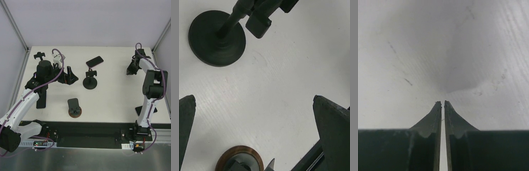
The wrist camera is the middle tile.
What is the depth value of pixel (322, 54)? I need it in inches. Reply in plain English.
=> The camera's distance to pixel (322, 54) comes out to 20.4 inches.
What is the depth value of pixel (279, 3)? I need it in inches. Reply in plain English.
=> The camera's distance to pixel (279, 3) comes out to 9.7 inches.
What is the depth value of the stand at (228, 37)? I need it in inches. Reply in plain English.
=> The camera's distance to the stand at (228, 37) comes out to 15.0 inches.
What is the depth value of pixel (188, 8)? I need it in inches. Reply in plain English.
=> The camera's distance to pixel (188, 8) comes out to 14.6 inches.
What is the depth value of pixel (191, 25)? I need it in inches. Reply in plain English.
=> The camera's distance to pixel (191, 25) comes out to 14.2 inches.
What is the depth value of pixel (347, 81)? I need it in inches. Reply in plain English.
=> The camera's distance to pixel (347, 81) comes out to 21.5 inches.
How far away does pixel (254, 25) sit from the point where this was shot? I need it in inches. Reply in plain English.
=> Along the camera's viewing axis, pixel (254, 25) is 9.1 inches out.
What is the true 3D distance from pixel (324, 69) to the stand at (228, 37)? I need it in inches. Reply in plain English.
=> The distance from pixel (324, 69) to the stand at (228, 37) is 10.3 inches.
